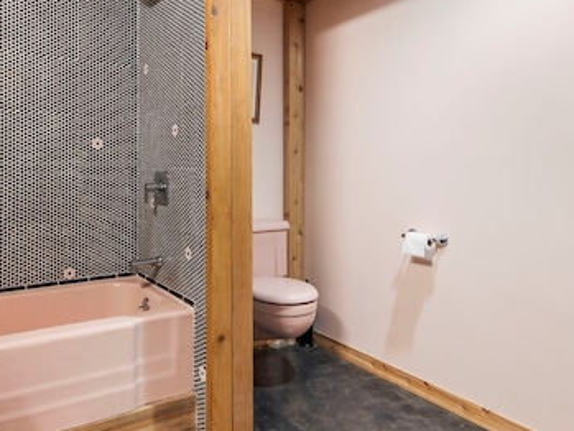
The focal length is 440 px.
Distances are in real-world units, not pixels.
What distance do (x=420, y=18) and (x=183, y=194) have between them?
1549 millimetres

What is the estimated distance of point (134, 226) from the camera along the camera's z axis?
8.27ft

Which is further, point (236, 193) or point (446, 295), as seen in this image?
point (446, 295)

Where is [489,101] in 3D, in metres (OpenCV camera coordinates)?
(0.91, -0.54, 2.13)

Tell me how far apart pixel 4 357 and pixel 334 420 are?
146cm

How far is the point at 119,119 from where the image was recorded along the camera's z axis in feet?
7.83

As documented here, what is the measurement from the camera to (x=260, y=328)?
8.41 ft

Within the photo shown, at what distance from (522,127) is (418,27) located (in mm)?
761

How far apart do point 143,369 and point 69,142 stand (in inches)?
48.1

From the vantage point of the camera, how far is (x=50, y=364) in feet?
5.50

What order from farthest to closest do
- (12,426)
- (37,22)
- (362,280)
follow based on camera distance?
(362,280) → (37,22) → (12,426)

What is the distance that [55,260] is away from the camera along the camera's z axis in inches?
89.1

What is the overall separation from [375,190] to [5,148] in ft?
6.66

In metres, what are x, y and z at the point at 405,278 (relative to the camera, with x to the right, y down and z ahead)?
(0.61, 0.32, 2.55)

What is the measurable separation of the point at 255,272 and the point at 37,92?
1689 mm

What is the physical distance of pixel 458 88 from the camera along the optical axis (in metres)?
2.24

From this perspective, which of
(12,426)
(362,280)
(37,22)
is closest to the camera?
(12,426)

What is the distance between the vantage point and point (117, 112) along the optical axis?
238 centimetres

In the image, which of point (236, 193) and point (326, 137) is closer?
point (236, 193)

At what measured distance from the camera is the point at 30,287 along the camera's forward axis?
7.23ft

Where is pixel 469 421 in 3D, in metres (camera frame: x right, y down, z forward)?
(0.81, 0.92, 2.30)

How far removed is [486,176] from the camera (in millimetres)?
2180

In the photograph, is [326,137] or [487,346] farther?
[326,137]
